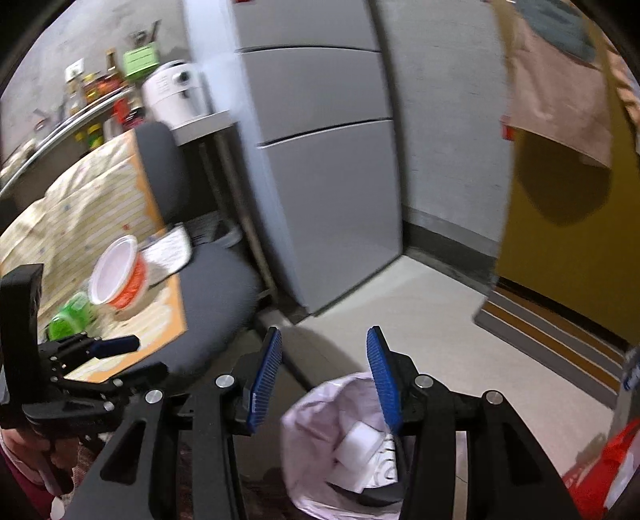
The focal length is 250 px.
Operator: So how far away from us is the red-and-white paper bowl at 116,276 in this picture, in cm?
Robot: 36 cm
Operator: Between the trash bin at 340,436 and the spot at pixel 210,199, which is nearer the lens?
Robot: The trash bin at 340,436
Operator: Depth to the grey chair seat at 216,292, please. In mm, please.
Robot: 319 mm
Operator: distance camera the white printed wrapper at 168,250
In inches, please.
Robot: 16 in
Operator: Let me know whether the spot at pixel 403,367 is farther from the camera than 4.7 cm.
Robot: Yes
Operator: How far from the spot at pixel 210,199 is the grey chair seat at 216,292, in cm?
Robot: 82 cm
